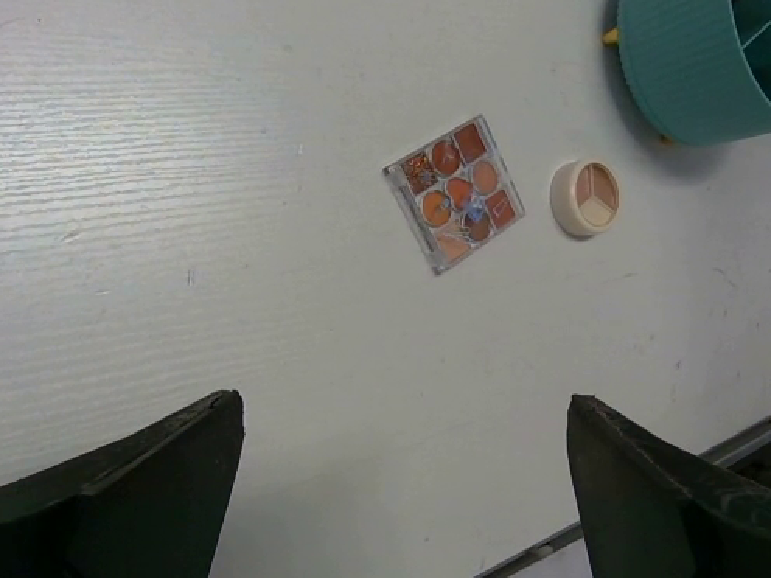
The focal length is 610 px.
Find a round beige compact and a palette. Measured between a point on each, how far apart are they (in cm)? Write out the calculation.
Round beige compact: pixel (585, 188), depth ≈ 39.2 cm
Palette: pixel (454, 188), depth ≈ 34.7 cm
Gap in the image plane ≈ 8.7 cm
Depth gap = 39.2 − 34.7 = 4.5 cm
Distance = √(gap in the image plane² + depth gap²) = √(8.7² + 4.5²) = 9.8 cm
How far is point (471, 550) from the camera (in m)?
0.364
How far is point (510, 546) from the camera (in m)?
0.381
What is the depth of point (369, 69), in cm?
32.0
